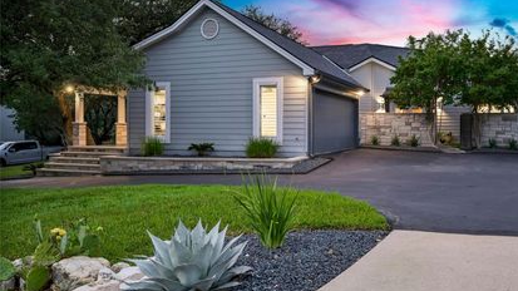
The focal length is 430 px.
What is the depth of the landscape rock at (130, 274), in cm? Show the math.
Edge pixels: (116, 276), (142, 273)
Real size ≈ 22.9 cm
Size in the image = √((142 - 116)² + (276 - 273)²) = 26 px
Depth = focal length · real size / size in the image = 430 · 22.9 / 26 = 378.7 cm
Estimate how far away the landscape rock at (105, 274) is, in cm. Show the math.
Edge pixels: (97, 274), (115, 274)
Real size ≈ 16.0 cm
Size in the image = 115 - 97 = 18 px
Depth = focal length · real size / size in the image = 430 · 16.0 / 18 = 382.2 cm
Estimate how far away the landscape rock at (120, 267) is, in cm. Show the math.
Edge pixels: (112, 271), (127, 263)
Real size ≈ 16.5 cm
Size in the image = √((127 - 112)² + (271 - 263)²) = 17 px
Depth = focal length · real size / size in the image = 430 · 16.5 / 17 = 417.4 cm
